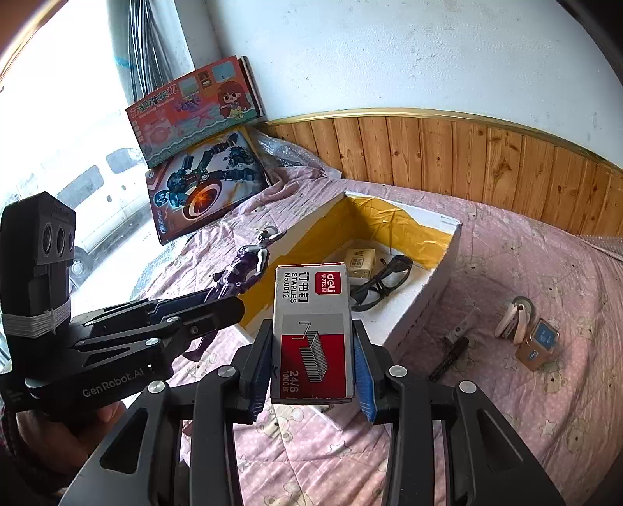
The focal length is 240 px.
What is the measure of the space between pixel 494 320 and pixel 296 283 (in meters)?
0.344

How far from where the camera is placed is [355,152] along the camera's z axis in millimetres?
680

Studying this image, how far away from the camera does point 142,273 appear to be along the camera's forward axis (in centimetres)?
63.0

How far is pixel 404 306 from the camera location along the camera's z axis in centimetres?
35.6

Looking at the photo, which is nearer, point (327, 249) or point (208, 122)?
point (327, 249)

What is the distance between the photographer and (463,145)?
44.9 centimetres

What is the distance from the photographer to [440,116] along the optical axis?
0.438 meters

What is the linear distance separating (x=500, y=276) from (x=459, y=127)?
14.22 inches

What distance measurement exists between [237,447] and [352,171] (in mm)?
775

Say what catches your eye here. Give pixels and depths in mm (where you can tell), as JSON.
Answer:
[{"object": "cardboard box", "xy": [424, 311], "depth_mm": 264}, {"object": "pink quilt", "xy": [545, 389]}, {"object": "small tan packet", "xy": [360, 263], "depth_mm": 414}]

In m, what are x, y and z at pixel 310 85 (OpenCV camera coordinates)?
(-0.002, -0.559, 0.599)

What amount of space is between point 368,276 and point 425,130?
421mm

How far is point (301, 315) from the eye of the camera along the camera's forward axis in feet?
0.364

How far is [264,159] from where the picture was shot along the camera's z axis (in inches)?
31.21

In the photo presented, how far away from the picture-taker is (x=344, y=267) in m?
0.123

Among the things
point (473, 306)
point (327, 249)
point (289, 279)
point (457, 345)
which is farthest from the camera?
point (327, 249)

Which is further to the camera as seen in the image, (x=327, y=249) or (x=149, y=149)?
(x=149, y=149)

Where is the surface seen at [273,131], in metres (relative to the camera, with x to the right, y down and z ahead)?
(-0.146, -0.515, 0.823)
